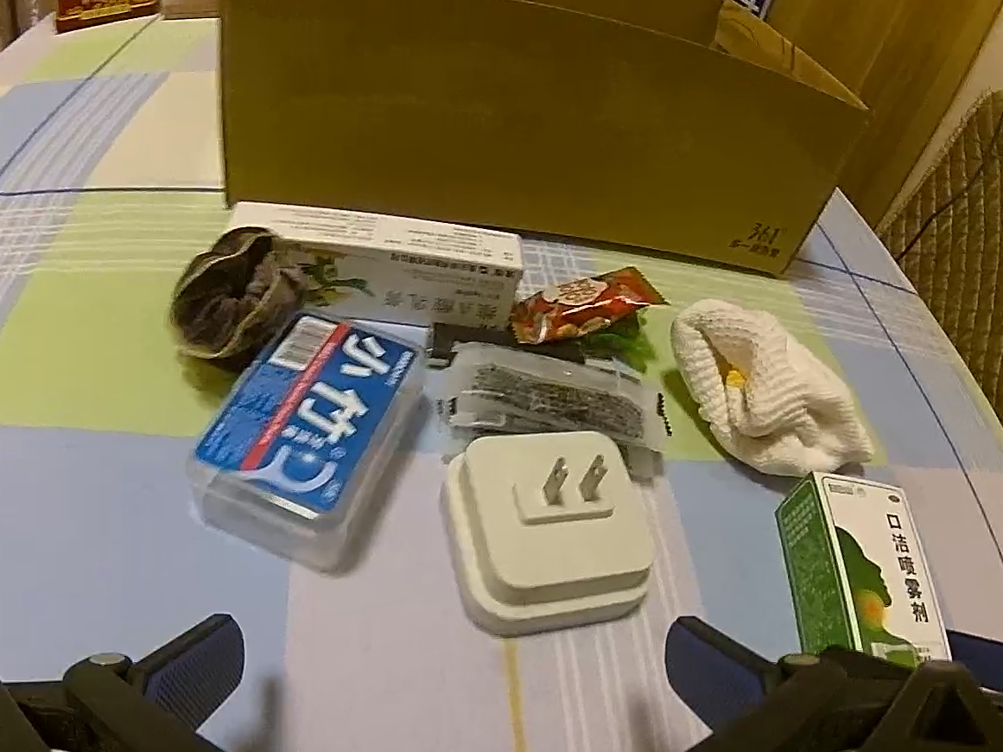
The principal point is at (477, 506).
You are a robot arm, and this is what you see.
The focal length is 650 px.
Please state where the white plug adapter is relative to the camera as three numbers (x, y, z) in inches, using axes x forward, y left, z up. 7.8, -1.1, -0.7
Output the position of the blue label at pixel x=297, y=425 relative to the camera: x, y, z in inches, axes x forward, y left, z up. 7.8, 2.0, 0.5
